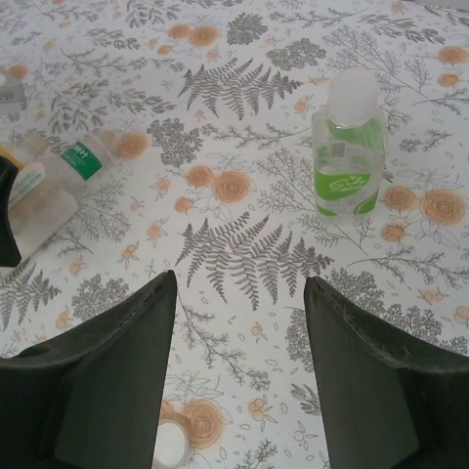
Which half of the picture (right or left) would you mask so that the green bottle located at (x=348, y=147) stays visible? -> left
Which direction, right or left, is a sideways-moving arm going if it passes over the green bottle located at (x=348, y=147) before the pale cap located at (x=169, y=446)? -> left
